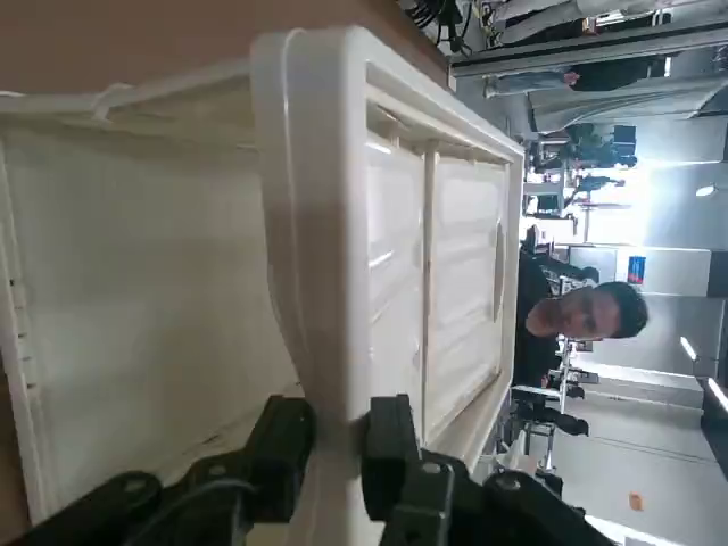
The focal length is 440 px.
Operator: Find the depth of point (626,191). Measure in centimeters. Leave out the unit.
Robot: 645.4
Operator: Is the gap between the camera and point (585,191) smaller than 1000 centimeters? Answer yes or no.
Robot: yes
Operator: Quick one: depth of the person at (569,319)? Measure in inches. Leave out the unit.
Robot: 56.1
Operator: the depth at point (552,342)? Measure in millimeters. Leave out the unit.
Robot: 1531
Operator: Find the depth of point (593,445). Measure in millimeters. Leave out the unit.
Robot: 6431
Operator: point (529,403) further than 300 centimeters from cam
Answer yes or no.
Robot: yes
